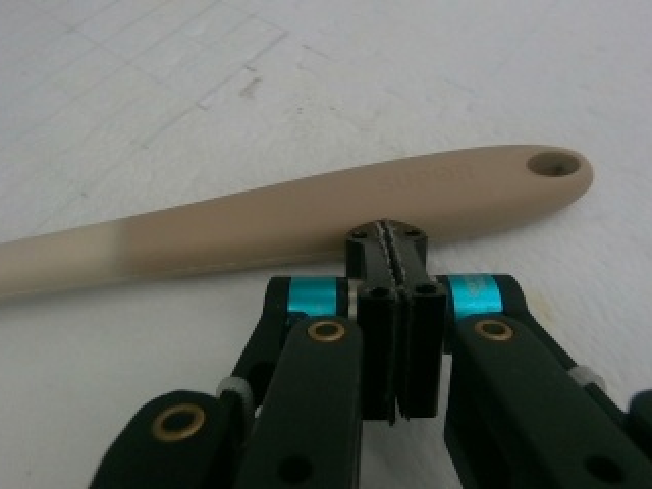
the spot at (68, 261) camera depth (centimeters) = 9.9
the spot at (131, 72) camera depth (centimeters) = 16.2
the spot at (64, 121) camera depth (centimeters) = 15.2
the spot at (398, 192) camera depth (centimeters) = 10.0
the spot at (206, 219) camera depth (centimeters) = 10.2
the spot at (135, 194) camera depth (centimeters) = 13.2
